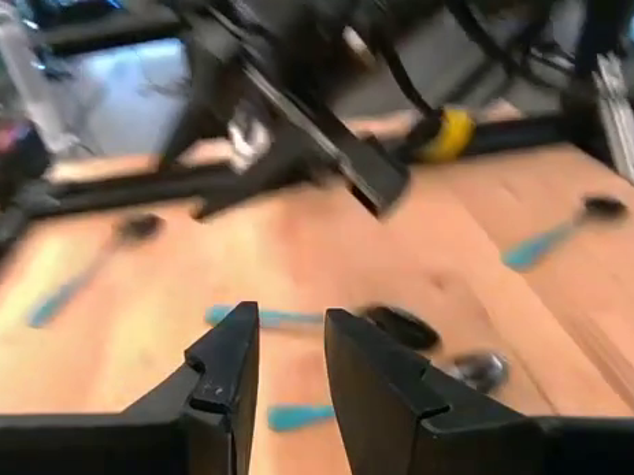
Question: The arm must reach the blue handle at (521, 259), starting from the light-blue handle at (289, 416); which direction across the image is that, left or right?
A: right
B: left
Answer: A

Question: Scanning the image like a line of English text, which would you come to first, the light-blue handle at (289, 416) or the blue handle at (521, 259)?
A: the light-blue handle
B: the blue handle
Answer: A

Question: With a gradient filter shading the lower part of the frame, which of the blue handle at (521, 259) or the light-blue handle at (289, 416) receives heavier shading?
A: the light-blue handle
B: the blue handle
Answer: A

